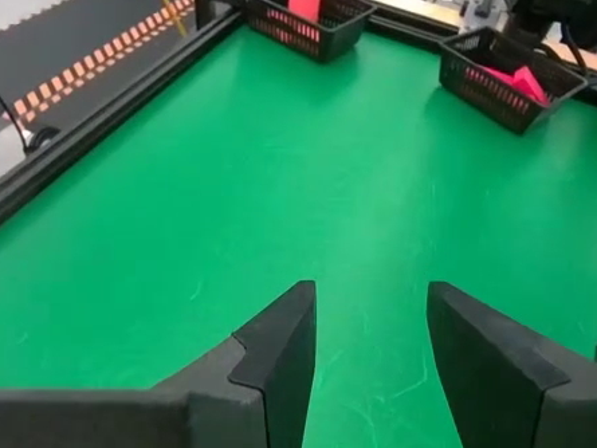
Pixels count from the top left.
**What distance separates point (297, 154) from the camera?
A: 44 centimeters B: 31 centimeters C: 62 centimeters**
A

**what depth is point (396, 74) at
A: 55 centimeters B: 35 centimeters**
A

**For point (484, 166) and point (433, 311), whose distance to the camera is larger?
A: point (484, 166) B: point (433, 311)**
A

